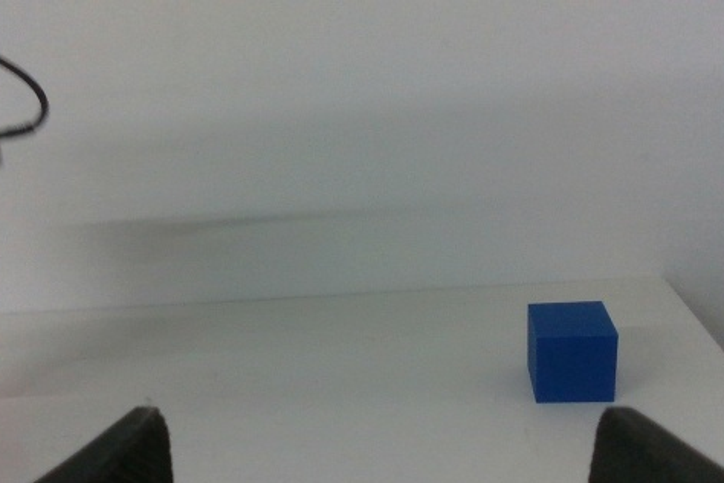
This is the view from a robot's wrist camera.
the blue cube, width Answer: 5.3 cm
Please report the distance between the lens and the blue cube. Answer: Close to 43.9 cm.
